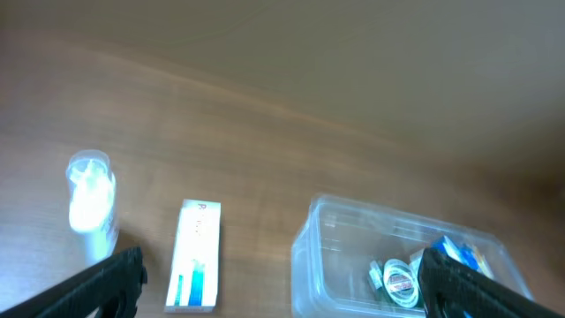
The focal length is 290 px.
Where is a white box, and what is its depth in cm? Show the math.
Location: (198, 256)
Opposite edges: (173, 254), (218, 261)
Size in pixels = √((218 − 173)² + (261 − 254)²) = 46 px
Physical size ≈ 5.1 cm
Depth = focal length × physical size ÷ size in pixels = 290 × 5.1 ÷ 46 = 32.2 cm
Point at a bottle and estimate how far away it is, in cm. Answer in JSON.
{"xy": [91, 203], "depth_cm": 24.3}
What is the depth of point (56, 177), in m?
0.361
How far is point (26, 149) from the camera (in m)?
0.371
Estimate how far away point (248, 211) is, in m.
0.428
